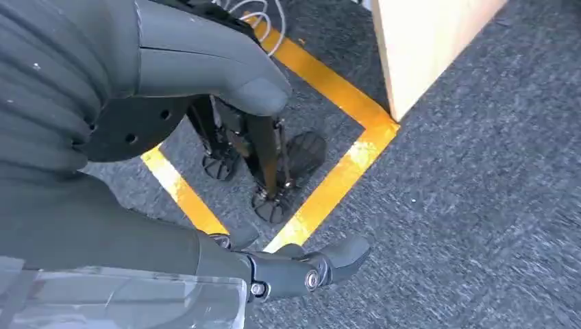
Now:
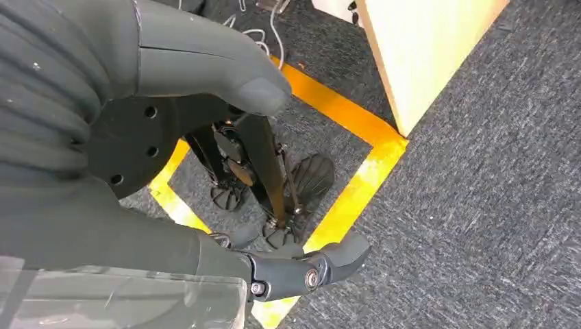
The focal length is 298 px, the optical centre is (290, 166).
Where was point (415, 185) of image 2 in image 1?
[402, 168]
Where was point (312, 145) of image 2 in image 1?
[306, 122]
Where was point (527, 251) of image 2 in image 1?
[496, 236]
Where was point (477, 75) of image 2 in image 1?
[472, 68]
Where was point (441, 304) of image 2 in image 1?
[414, 279]
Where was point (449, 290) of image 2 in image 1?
[422, 267]
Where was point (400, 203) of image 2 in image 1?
[386, 184]
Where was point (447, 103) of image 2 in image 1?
[439, 93]
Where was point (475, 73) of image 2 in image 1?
[470, 66]
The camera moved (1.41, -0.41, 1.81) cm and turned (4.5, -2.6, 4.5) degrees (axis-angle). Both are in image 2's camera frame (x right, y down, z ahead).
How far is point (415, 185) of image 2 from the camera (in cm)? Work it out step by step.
Match in image 1: (402, 168)
Lens distortion: small
With the camera's turn undone = (402, 168) rotated by (-4.5, 2.6, -4.5) degrees = (419, 182)
Parallax in x = 419 - 415 = 4 px, too small to triangulate
Depth ≈ 62.0 cm
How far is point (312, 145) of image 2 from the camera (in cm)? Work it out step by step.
Match in image 1: (306, 122)
Lens distortion: small
With the camera's turn undone = (306, 122) rotated by (-4.5, 2.6, -4.5) degrees = (317, 144)
Parallax in x = 317 - 312 = 5 px, too small to triangulate
Depth ≈ 74.1 cm
